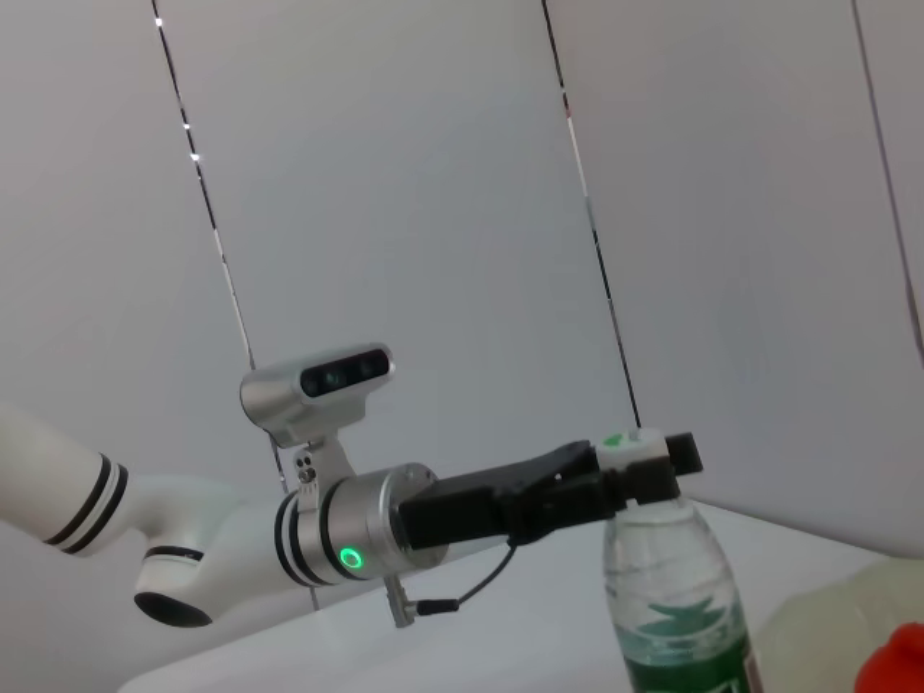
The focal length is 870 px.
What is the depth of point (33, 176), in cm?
80.8
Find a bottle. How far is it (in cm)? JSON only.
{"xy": [672, 592], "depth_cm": 41.1}
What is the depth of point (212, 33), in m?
0.861
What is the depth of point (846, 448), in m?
0.741
